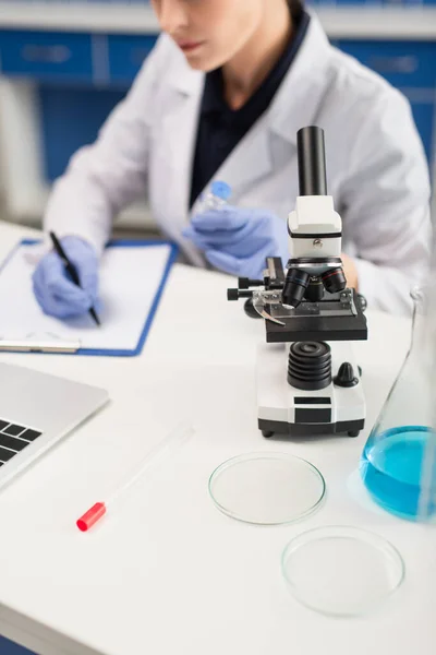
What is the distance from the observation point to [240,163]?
144 cm

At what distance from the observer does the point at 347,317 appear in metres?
0.78

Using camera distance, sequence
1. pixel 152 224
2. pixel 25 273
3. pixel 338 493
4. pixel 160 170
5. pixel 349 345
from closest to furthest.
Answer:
pixel 338 493 → pixel 349 345 → pixel 25 273 → pixel 160 170 → pixel 152 224

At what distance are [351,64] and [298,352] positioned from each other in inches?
31.3

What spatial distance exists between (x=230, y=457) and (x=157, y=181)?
92 cm

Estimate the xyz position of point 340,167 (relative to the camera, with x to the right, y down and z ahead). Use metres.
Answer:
(0.22, -0.29, 1.38)

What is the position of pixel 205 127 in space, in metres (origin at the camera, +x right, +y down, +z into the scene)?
(-0.02, -0.40, 1.51)

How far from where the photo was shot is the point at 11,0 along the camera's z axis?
3061mm

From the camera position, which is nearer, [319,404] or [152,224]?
[319,404]

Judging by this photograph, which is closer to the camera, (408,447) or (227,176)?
(408,447)

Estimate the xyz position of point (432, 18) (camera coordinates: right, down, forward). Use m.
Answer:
(0.77, -1.11, 2.73)

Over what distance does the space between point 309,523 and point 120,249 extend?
808mm

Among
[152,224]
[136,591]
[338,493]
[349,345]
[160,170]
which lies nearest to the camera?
[136,591]

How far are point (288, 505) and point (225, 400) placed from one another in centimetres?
20

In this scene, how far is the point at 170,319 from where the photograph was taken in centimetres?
111

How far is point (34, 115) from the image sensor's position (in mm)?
3465

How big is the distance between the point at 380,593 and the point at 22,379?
19.7 inches

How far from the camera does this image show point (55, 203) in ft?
4.98

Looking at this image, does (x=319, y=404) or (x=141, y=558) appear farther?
(x=319, y=404)

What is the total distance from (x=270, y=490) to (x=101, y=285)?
591mm

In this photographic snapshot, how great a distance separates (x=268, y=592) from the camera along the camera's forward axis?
2.05ft

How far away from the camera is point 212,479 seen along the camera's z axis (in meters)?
0.76

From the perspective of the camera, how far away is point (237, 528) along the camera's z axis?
70cm
